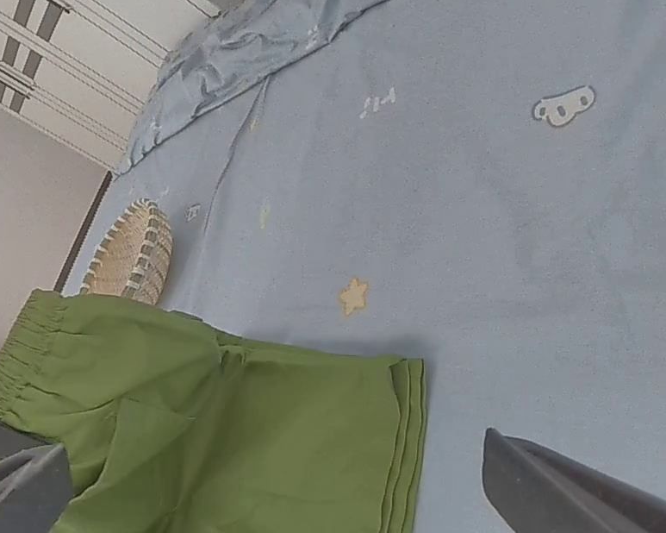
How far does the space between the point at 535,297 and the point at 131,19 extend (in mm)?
1669

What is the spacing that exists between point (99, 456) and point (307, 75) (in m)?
0.614

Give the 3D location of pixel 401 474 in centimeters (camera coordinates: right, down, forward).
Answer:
(4.8, 14.0, 29.1)

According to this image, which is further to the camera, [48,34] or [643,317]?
[48,34]

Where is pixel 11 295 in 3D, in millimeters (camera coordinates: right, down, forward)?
(-2507, 268, 2963)

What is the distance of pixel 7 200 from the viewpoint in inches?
115.94

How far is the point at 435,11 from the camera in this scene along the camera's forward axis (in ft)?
1.645

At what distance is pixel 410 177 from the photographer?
419 mm

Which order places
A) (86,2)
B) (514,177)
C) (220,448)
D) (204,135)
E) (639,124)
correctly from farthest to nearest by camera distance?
(86,2)
(204,135)
(220,448)
(514,177)
(639,124)

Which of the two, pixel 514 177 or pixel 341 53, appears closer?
pixel 514 177

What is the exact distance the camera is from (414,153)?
16.82 inches

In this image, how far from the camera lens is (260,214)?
23.03 inches

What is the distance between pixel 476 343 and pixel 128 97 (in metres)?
1.999

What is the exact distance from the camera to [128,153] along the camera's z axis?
1295 mm

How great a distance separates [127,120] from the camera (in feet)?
6.546

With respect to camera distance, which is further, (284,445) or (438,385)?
(284,445)

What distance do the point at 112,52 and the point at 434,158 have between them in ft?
5.549

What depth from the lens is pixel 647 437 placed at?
0.682 ft

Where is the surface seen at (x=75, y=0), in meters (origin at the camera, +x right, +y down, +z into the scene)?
(-0.931, -0.984, 1.305)

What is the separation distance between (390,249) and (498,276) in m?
0.109

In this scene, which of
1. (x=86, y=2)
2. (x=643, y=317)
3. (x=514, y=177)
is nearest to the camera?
(x=643, y=317)

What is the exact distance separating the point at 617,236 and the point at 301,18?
0.638 metres

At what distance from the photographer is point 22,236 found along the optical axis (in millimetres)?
3037
